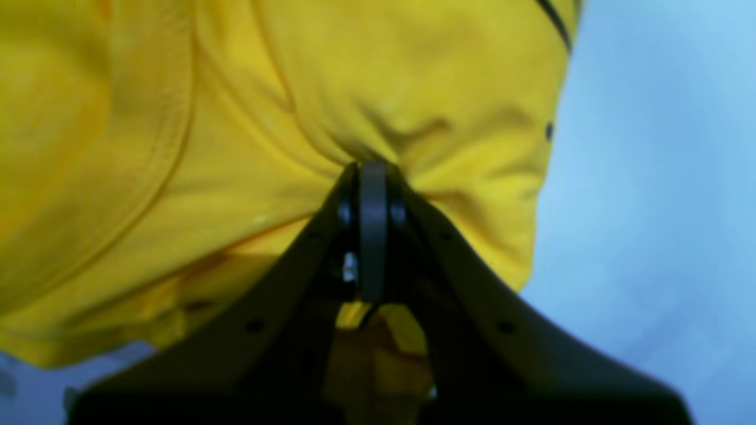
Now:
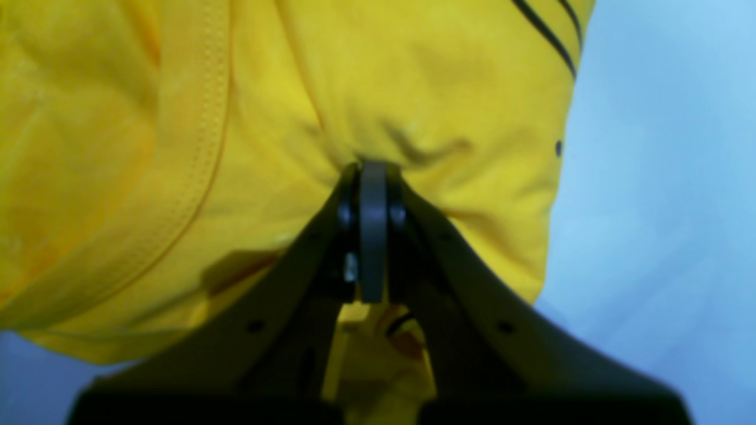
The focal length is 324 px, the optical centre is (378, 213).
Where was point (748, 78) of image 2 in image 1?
out of view
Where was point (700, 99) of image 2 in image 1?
out of view
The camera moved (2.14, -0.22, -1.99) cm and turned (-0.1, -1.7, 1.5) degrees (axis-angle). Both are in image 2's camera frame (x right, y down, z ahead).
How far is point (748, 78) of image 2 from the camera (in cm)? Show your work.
Match in image 1: out of view, so can't triangulate
Estimated depth: about 15.5 cm
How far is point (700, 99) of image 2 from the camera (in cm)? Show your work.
Match in image 1: out of view, so can't triangulate
Estimated depth: about 15.6 cm
